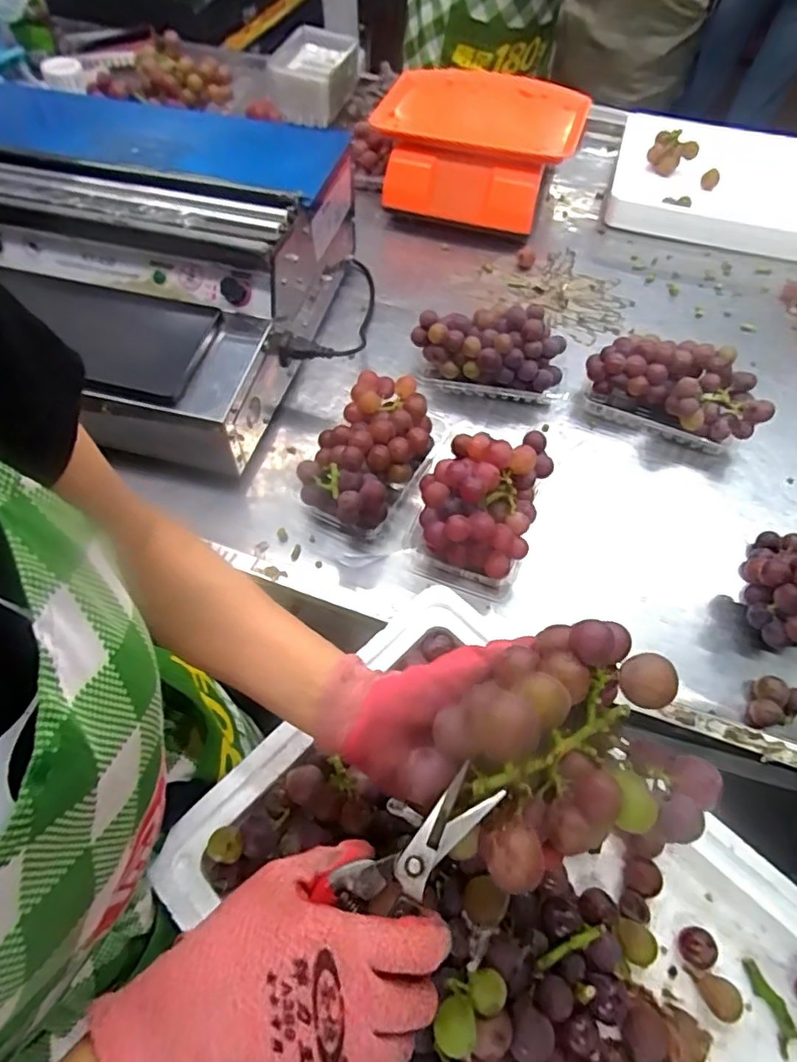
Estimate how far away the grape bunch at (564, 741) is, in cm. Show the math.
Edge pixels: (408, 801), (679, 684)
True size ≈ 15.0 cm
Apparent size = √((679 − 408)² + (801 − 684)²) = 295 px
Focal length ≈ 580 px
Distance from the camera = focal length × true size ÷ apparent size = 580 × 15.0 ÷ 295 = 29.5 cm
